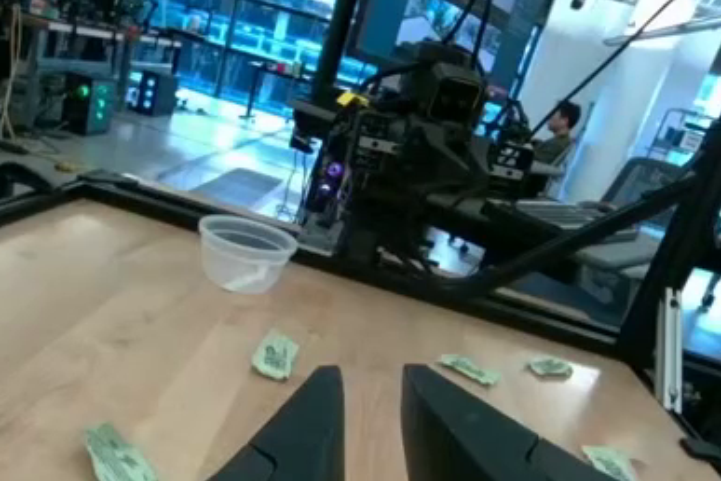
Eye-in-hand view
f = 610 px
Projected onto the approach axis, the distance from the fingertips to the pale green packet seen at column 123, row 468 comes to 18.9 cm.
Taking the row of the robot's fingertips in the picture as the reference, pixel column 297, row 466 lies below it.
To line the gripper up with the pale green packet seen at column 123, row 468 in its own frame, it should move 11.9 cm left and 16.4 cm down.
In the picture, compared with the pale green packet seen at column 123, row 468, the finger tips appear higher.
